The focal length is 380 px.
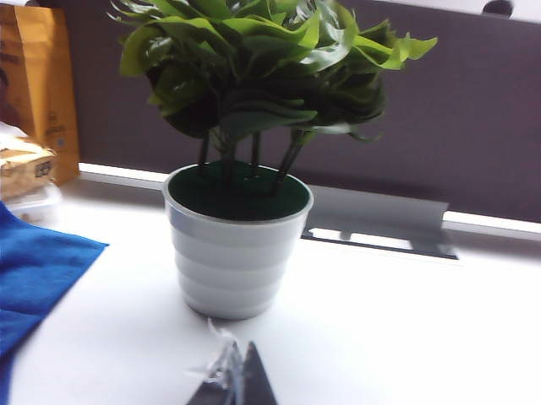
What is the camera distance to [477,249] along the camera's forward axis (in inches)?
25.23

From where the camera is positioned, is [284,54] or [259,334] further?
[259,334]

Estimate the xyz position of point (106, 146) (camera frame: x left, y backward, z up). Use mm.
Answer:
(314, -705, 105)

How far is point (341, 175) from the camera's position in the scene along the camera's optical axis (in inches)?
27.36

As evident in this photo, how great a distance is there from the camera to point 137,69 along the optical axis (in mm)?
277

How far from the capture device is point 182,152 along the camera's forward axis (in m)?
0.70

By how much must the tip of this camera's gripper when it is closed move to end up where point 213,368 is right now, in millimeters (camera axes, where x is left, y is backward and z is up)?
(51, -266, -117)

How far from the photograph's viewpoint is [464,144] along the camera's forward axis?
656mm

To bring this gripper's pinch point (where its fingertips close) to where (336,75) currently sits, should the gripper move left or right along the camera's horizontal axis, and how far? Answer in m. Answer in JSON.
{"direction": "right", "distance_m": 0.057}

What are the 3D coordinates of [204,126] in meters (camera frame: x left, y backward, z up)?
(0.064, -0.334, 0.067)

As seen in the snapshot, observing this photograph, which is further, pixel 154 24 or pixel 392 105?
pixel 392 105

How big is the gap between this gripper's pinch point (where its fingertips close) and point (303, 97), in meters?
0.23

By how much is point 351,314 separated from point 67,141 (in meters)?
0.56

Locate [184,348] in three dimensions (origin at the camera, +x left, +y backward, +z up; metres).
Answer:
(0.091, -0.378, -0.142)

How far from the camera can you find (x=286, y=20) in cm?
32.3

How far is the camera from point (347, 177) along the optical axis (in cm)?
69.6

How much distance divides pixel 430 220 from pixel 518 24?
328 mm

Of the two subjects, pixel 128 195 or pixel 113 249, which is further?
pixel 128 195

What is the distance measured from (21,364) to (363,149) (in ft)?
1.83

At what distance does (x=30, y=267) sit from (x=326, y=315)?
0.35 metres

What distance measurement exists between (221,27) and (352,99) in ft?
0.38

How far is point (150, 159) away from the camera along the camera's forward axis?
71.0 cm

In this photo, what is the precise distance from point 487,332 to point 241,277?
30.3 cm

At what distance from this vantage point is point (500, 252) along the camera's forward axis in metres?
0.64

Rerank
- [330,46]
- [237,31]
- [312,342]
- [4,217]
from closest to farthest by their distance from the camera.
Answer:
[237,31] → [330,46] → [312,342] → [4,217]

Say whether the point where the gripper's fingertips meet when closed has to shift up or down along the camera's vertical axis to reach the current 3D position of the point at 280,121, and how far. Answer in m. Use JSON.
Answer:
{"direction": "up", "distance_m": 0.100}

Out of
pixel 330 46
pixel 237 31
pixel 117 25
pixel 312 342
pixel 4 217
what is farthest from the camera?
pixel 117 25
